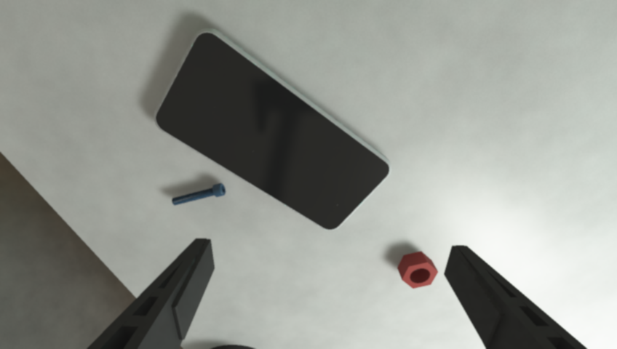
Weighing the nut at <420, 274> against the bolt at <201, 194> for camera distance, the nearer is the bolt.
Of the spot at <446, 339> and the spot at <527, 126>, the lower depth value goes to the spot at <527, 126>.
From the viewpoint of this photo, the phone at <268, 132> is 185 millimeters away.
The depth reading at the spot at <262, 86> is 172 millimeters.
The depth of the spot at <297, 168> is 196 millimeters.
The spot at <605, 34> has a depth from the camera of 171 millimeters.
